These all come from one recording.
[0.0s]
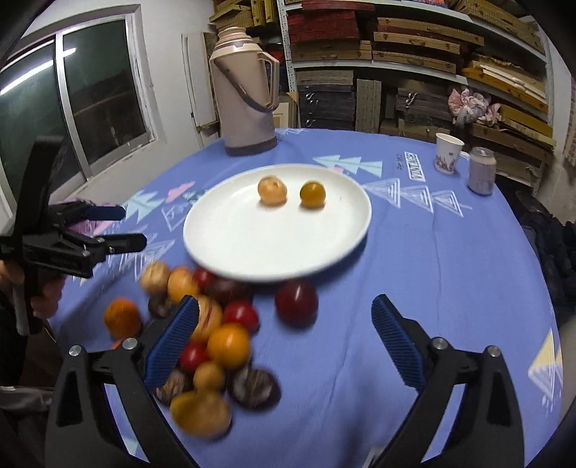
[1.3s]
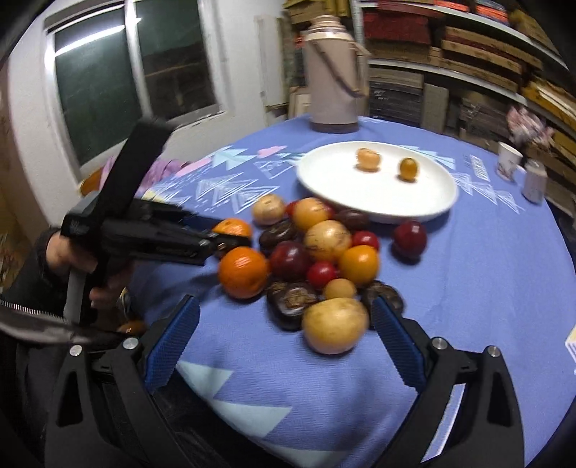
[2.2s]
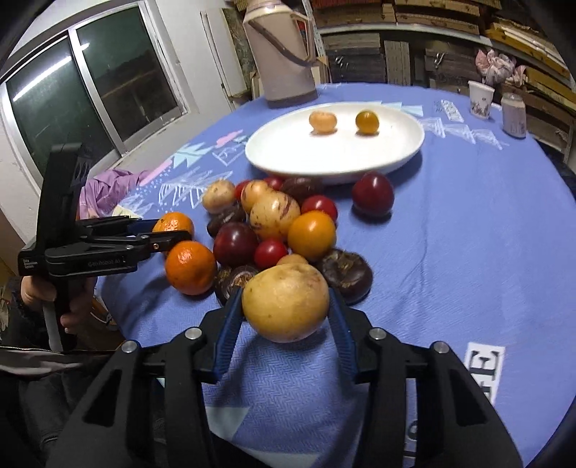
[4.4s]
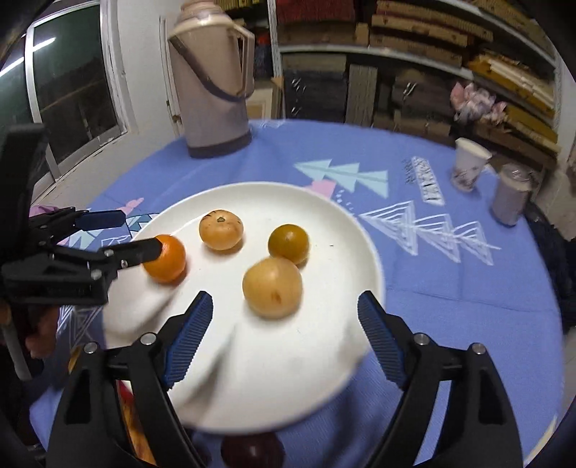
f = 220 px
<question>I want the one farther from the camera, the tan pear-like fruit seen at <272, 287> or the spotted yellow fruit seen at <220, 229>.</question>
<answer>The spotted yellow fruit</answer>
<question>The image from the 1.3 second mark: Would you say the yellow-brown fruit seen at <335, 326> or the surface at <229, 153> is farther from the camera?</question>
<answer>The surface at <229, 153></answer>
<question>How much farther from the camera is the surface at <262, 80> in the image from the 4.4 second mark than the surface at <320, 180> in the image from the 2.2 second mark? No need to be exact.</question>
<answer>0.90 meters</answer>
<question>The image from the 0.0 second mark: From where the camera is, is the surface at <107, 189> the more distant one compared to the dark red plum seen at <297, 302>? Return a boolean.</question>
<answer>True</answer>
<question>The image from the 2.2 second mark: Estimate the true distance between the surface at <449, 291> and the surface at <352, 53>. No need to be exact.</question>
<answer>About 1.57 meters</answer>
